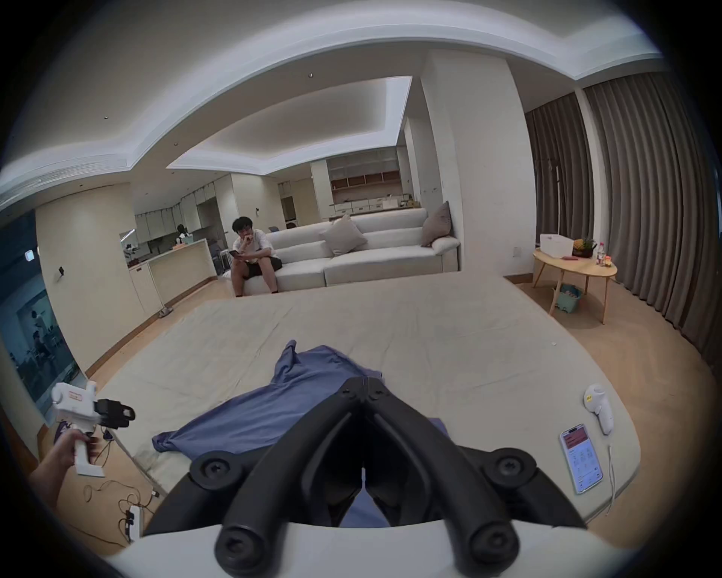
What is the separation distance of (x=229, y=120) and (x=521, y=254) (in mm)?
3615

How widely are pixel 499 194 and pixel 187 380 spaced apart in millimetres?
2363

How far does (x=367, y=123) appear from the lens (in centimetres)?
362.6

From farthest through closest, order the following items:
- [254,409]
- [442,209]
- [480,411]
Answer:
[442,209]
[254,409]
[480,411]

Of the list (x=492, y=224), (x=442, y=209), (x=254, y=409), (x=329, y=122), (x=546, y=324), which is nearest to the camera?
(x=254, y=409)

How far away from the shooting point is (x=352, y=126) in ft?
12.126

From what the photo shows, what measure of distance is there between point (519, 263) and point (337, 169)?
518.6cm

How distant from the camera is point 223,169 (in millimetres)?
3600

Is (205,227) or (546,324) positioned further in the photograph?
(205,227)

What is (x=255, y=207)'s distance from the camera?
203.21 inches

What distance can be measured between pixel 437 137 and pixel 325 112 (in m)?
2.262

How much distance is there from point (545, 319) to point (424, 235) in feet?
5.546

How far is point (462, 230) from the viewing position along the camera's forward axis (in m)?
1.702

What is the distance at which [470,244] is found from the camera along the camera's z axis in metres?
1.716

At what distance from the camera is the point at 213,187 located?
4201mm

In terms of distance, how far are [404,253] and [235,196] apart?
457.1 cm

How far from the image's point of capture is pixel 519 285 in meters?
1.766

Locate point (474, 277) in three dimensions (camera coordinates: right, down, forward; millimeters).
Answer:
(576, -58, 983)

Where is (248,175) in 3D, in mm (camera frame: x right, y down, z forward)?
(-3026, -3067, 4773)

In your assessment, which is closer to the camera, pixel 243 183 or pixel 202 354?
pixel 202 354

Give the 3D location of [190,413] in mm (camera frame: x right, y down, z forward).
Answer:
(-500, 363, 425)

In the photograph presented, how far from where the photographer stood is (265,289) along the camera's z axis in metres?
2.258

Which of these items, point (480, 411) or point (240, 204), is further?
point (240, 204)
